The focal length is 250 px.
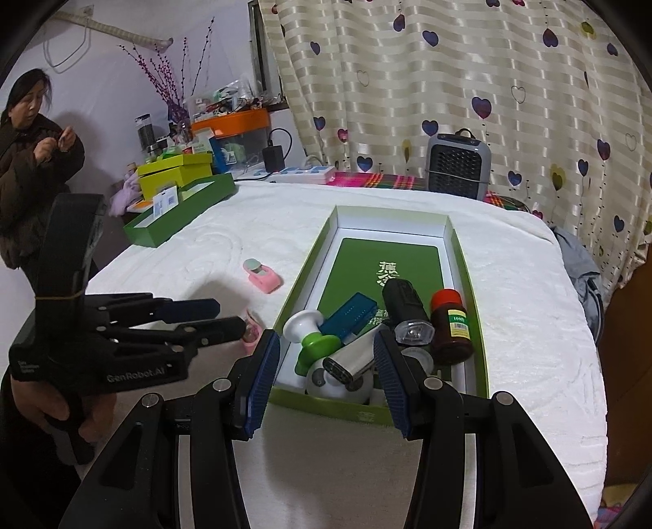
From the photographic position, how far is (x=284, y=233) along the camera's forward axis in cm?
34.8

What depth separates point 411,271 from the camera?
251 mm

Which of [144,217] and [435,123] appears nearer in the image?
[144,217]

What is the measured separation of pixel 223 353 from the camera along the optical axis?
197mm

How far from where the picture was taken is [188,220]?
0.417 m

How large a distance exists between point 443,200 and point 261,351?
0.376m

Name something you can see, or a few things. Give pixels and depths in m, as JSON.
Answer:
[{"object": "green box", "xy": [474, 326], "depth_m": 0.155}]

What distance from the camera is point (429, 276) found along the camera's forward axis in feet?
0.796

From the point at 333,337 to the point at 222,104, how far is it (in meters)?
0.909

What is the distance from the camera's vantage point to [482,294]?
0.216 meters

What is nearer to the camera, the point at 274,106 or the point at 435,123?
the point at 435,123

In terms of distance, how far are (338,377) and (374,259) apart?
0.163 metres

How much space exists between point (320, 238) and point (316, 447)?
0.197 m

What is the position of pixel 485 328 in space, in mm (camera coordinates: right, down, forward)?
(143, 49, 185)

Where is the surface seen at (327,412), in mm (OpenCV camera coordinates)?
(2, 88, 140)

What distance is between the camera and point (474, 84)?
1.431 ft

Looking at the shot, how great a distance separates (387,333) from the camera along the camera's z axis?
109 mm

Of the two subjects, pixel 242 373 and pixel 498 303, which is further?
pixel 498 303
